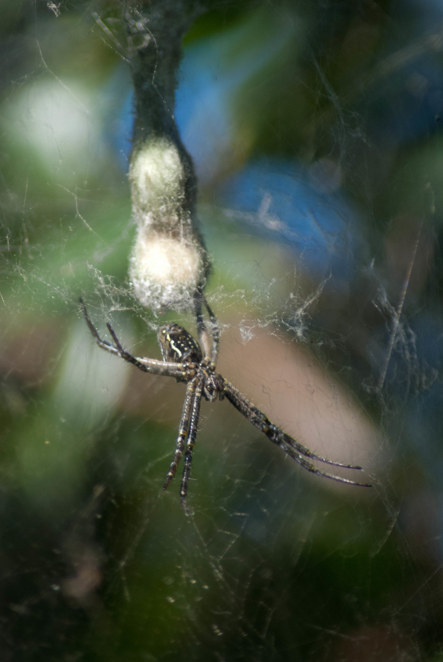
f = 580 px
**Need depth of the spider at 207,387 from the camera. Tell me briefly.**
Maybe 0.08 metres.

**What size is the spider at 207,387 along its longest edge? Tell me briefly.**
Looks like 0.05 metres.

